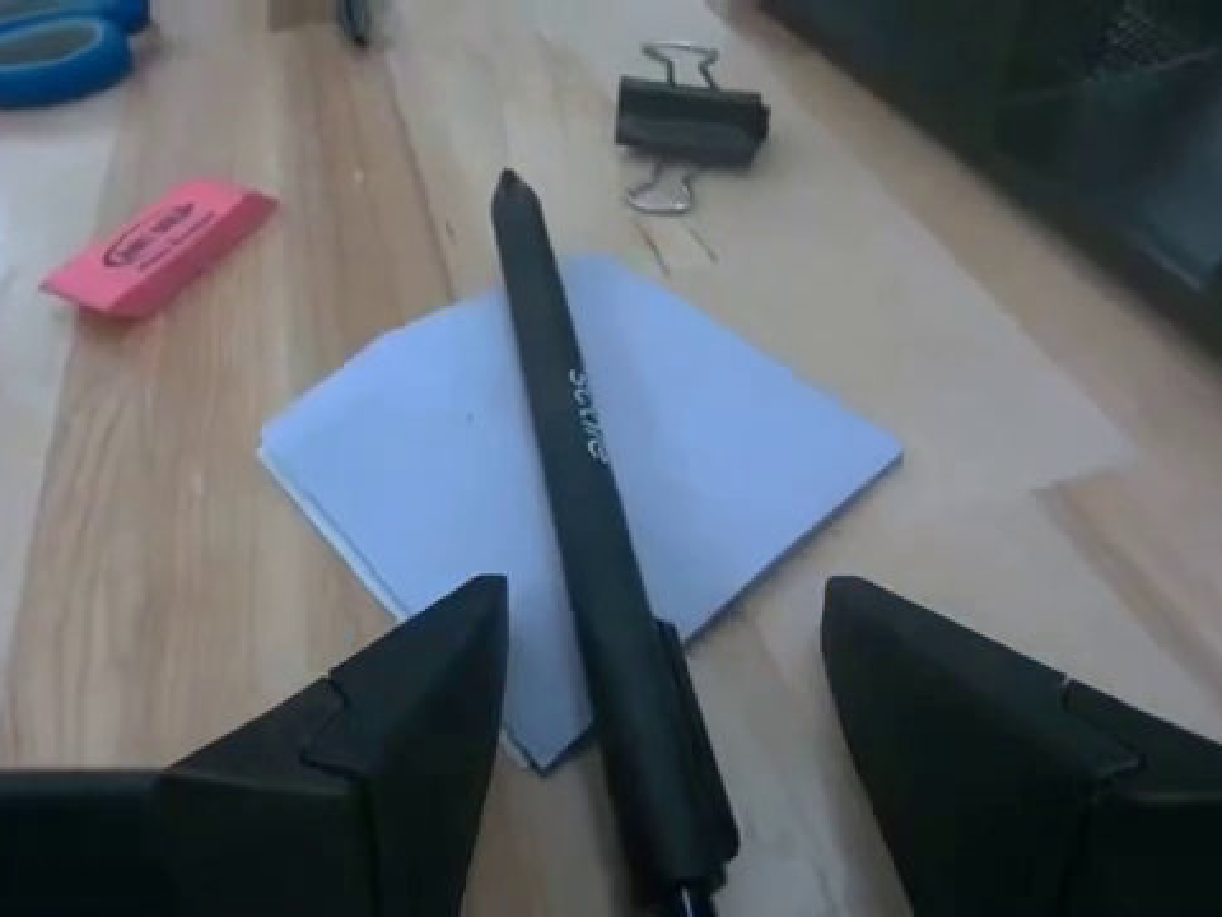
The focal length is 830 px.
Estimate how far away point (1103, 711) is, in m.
0.069
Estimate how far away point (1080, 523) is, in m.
0.124
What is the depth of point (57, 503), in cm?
14.0
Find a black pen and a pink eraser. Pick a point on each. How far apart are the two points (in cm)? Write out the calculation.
Black pen: pixel (586, 520), depth ≈ 11.4 cm
Pink eraser: pixel (156, 243), depth ≈ 17.7 cm
Gap across the image ≈ 10.8 cm
Depth gap = 17.7 − 11.4 = 6.3 cm
Distance = √(gap across the image² + depth gap²) = √(10.8² + 6.3²) = 12.5 cm
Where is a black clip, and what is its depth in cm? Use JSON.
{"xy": [693, 115], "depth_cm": 18.7}
